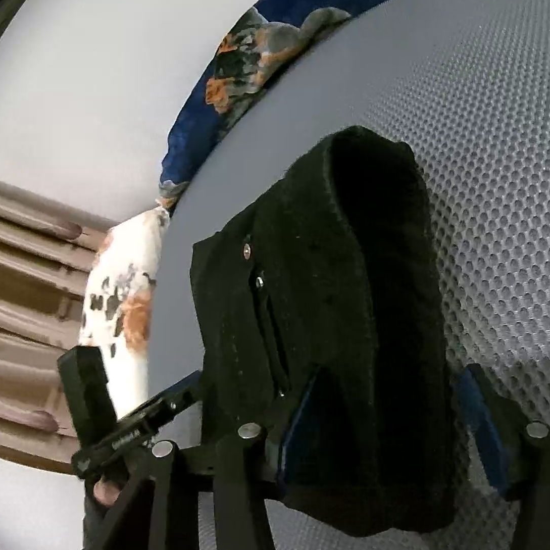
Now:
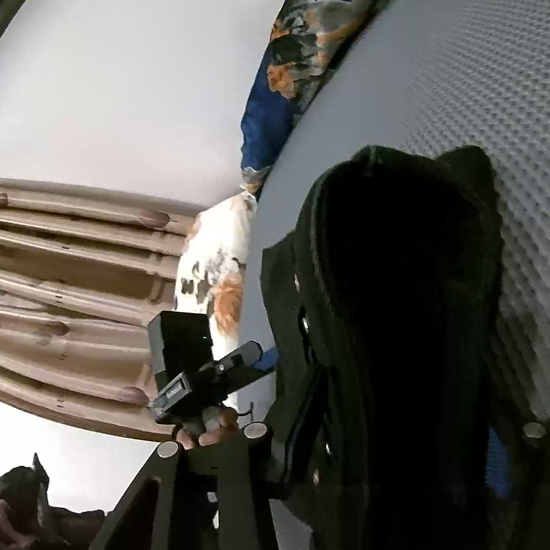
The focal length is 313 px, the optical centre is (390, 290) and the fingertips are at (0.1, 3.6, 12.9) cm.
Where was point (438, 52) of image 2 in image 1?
[370, 78]
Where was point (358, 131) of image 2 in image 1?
[285, 146]
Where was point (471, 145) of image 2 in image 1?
[403, 142]
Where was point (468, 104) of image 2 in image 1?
[396, 117]
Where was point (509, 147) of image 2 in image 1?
[428, 147]
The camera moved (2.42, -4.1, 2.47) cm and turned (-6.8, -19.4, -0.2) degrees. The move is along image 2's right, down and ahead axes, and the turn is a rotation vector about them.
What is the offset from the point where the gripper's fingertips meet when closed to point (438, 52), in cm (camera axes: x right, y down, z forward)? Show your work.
In image 1: (370, 78)
Lens distortion: too large to triangulate
Estimated depth ≈ 16.7 cm
Right of the camera ≈ 3.3 cm
Down from the camera ≈ -16.3 cm
Offset = (right, down, depth) − fingertips = (3.3, -16.3, 16.7) − (0.1, 3.6, 12.9) = (3.2, -19.9, 3.8) cm
If I closed now, would that point be between the fingertips? no
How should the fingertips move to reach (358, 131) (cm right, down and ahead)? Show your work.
In image 1: (285, 146)
Lens distortion: too large to triangulate
Estimated depth ≈ 25.1 cm
Right of the camera ≈ -2.8 cm
Down from the camera ≈ -14.1 cm
Offset = (right, down, depth) − fingertips = (-2.8, -14.1, 25.1) − (0.1, 3.6, 12.9) = (-2.9, -17.7, 12.2) cm
If I closed now, would that point be between the fingertips? no
